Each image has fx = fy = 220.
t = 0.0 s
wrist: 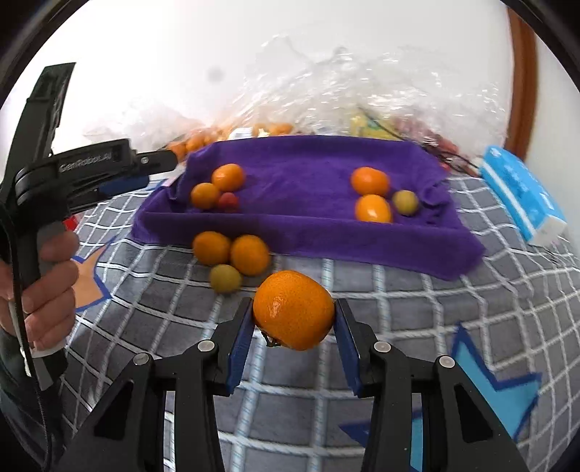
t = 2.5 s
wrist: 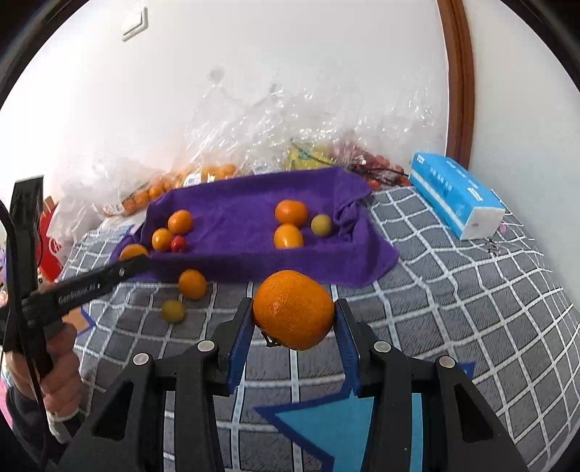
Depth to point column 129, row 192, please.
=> 36.2 centimeters
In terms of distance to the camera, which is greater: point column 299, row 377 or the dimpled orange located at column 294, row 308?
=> point column 299, row 377
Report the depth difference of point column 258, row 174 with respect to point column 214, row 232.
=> 6.4 centimeters
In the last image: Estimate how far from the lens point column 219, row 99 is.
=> 34.7 centimeters
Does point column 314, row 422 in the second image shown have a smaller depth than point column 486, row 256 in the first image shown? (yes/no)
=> yes
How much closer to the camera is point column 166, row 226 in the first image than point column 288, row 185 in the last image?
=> 16.3 centimeters
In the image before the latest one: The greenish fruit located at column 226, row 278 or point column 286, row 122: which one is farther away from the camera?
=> point column 286, row 122
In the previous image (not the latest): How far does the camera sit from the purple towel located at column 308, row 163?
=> 31.5 centimeters
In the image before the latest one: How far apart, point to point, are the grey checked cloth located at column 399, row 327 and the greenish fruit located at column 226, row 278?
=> 13.4 centimeters
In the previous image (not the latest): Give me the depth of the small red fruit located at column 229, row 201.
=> 23.2 centimeters
